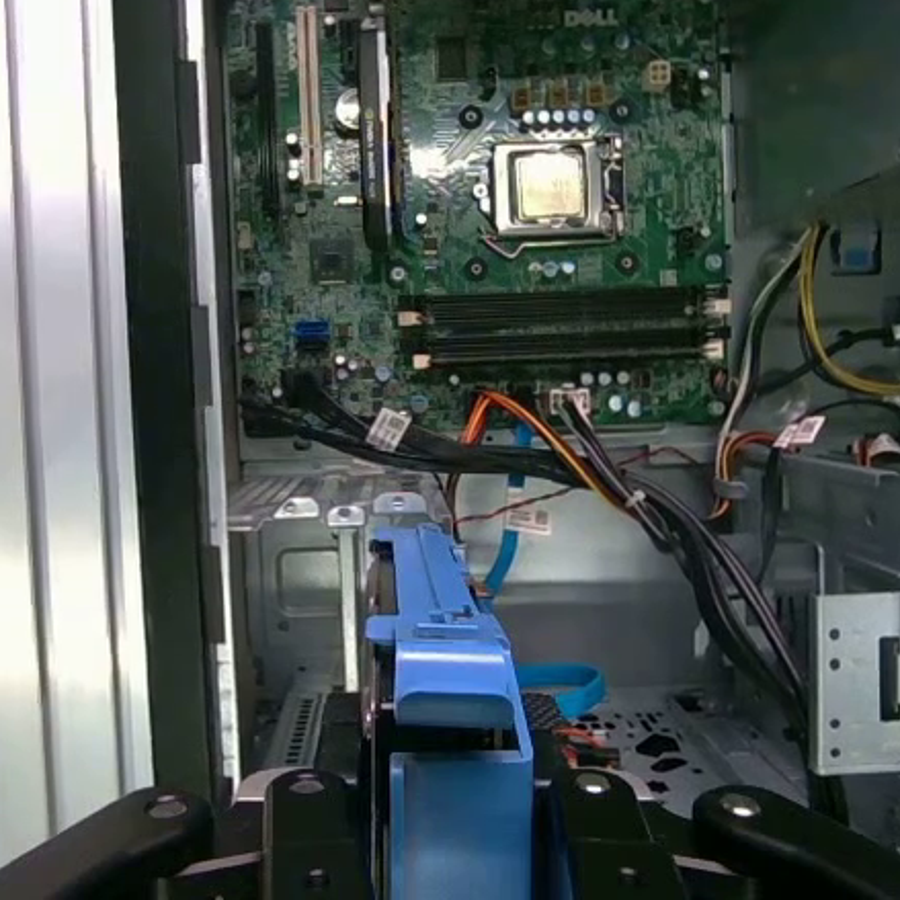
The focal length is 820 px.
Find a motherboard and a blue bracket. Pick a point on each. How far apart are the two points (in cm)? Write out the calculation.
Motherboard: pixel (476, 152), depth ≈ 40.8 cm
Blue bracket: pixel (462, 806), depth ≈ 12.3 cm
Offset in the image plane ≈ 19.6 cm
Depth offset = 40.8 - 12.3 = 28.5 cm
Total distance = √(offset in the image plane² + depth offset²) = √(19.6² + 28.5²) = 34.6 cm
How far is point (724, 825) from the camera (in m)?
0.110
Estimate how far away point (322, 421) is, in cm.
36.3
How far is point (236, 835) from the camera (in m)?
0.113
